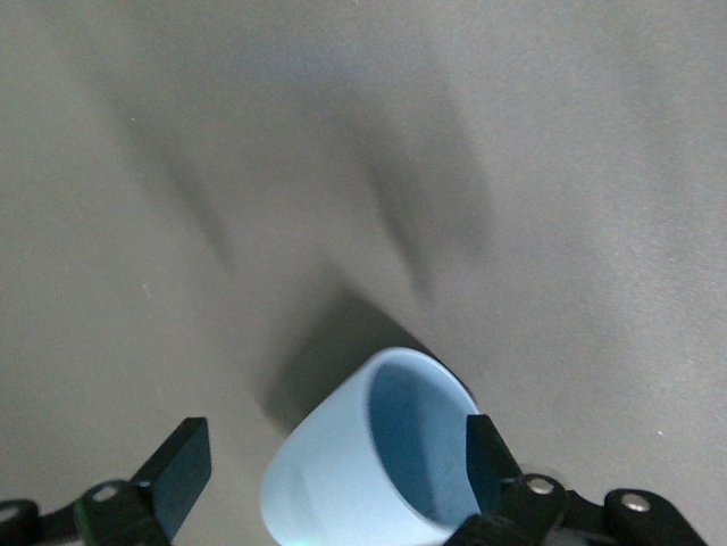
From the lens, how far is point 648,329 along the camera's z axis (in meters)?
0.181

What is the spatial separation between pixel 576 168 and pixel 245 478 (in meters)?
0.265

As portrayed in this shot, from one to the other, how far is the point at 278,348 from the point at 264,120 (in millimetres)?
117

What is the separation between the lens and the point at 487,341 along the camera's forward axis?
203mm

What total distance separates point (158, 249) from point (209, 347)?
0.061 metres

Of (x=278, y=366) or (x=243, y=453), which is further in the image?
(x=243, y=453)

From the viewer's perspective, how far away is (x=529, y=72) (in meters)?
0.156

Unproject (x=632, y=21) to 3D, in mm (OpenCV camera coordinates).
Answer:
(87, -84, 143)

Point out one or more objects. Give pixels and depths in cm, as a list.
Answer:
- cup [364, 466]: 16.0 cm

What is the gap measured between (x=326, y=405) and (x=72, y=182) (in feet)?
0.588

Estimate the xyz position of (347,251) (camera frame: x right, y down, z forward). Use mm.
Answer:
(-9, -12, 204)

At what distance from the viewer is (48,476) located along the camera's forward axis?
35.4 cm

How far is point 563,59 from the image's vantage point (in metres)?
0.152

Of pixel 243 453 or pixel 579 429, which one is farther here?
pixel 243 453

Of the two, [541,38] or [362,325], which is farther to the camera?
[362,325]

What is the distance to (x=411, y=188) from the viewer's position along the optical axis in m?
0.185

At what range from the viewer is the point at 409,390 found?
0.694ft

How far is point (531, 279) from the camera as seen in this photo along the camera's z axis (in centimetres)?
18.6
